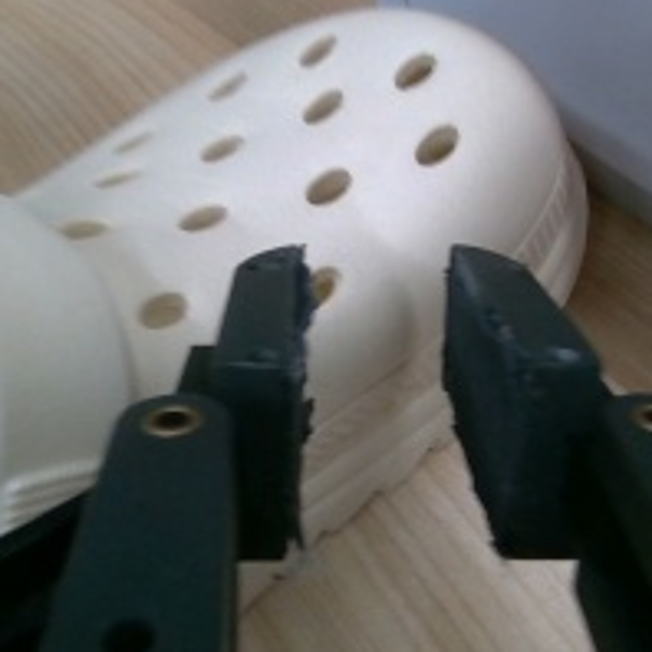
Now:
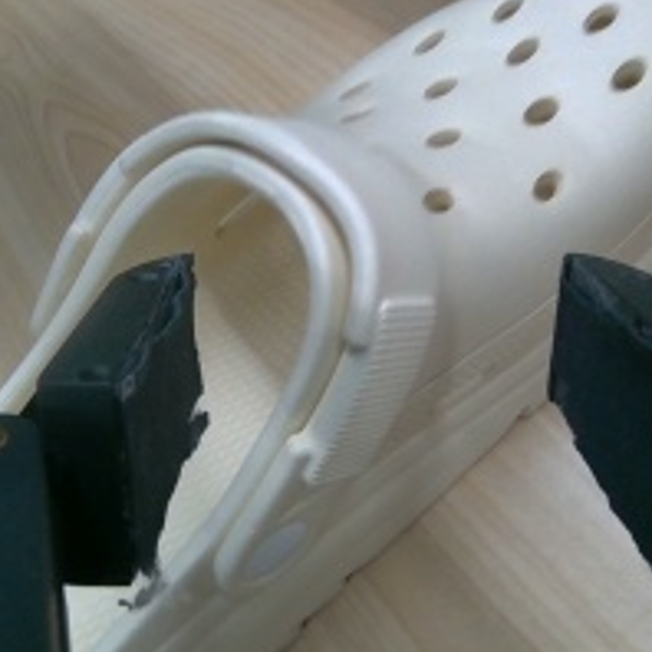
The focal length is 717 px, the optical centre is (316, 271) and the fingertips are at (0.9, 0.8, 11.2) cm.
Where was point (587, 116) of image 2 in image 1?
[381, 197]
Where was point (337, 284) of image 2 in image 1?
out of view
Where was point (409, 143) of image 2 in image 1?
[158, 224]
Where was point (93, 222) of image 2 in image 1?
out of view
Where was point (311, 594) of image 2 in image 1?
out of view
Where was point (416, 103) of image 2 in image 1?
[188, 167]
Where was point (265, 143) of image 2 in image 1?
out of view
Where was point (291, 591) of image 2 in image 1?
out of view
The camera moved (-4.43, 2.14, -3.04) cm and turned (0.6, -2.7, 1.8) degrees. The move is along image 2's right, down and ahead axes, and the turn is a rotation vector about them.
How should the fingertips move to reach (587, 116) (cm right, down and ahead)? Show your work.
Match in image 1: (381, 197)
Lens distortion: small
Without the rotation = (381, 197) rotated by (-0.6, 2.7, -1.8) degrees = (413, 202)
Disparity in x = 413 - 587 = -174 px
Pixels from centre = 413 - 316 = 97 px
Depth = (focal length × move right - pixels from centre × move ahead) / disparity = (717 × (-4.43) - 97 × (-3.04)) / (-174) = (-3176.31 - (-294.88)) / (-174) = -2881.43 / (-174) = 16.6 cm
Right of the camera = (x - centre x) × depth / focal length = (587 - 316) × 16.6 / 717 = 6.3 cm
Down from the camera = (y - centre y) × depth / focal length = (116 - 271) × 16.6 / 717 = -3.6 cm
From the fingertips = (right, down, depth) - fingertips = (6.3, -3.6, 16.6) - (0.9, 0.8, 11.2) = (5.4, -4.4, 5.4) cm
Between the fingers? no
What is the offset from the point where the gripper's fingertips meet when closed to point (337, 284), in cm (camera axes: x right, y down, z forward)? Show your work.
Match in image 1: out of view, so can't triangulate
Depth ≈ 12.4 cm
Right of the camera = (x - centre x) × depth / focal length = (337 - 316) × 12.4 / 717 = 0.4 cm
Down from the camera = (y - centre y) × depth / focal length = (284 - 271) × 12.4 / 717 = 0.2 cm
From the fingertips = (right, down, depth) - fingertips = (0.4, 0.2, 12.4) - (0.9, 0.8, 11.2) = (-0.5, -0.6, 1.2) cm
Between the fingers? maybe
